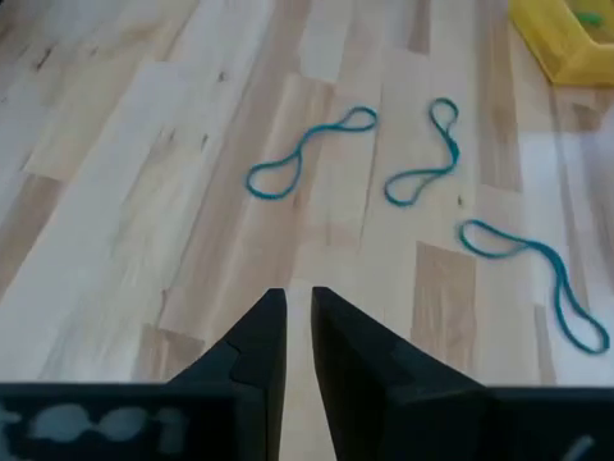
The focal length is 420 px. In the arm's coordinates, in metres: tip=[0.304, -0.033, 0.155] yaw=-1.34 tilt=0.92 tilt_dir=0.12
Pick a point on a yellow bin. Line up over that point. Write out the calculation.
Yellow bin: at (587, 46)
Where the gripper would land: (242, 412)
Offset right in the picture ≈ 0.303 m
Offset up in the picture ≈ 0.309 m
Picture right, in the arm's axes = (cos(yaw), sin(yaw)) = (cos(-1.34), sin(-1.34)) = (0.229, -0.973)
Picture up, in the arm's axes = (-sin(yaw), cos(yaw)) = (0.973, 0.229)
Move = offset right * picture right + offset up * picture up = 0.303 * (0.229, -0.973) + 0.309 * (0.973, 0.229) = (0.370, -0.224) m
New position = tip + move = (0.304, -0.033) + (0.370, -0.224) = (0.674, -0.257) m
Distance to move = sqrt(0.370^2 + (-0.224)^2) = 0.433 m
Lined up to begin with (within 0.02 m)? 0.433 >= 0.02, so no
